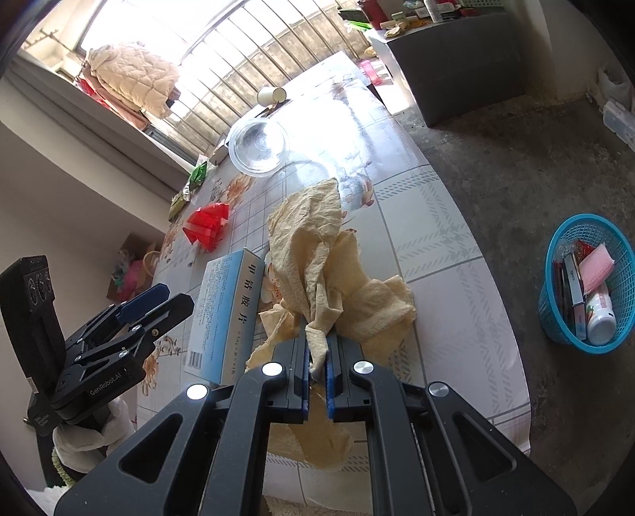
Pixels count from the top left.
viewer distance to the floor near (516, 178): 52.2 cm
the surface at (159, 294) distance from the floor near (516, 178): 86.9 cm
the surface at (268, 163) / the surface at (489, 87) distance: 95.3 cm
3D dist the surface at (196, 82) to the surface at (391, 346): 238.3 cm
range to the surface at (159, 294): 19.0 cm
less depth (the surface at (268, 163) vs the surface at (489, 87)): the surface at (268, 163)
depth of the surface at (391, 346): 11.2 cm
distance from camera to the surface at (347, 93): 31.4 cm
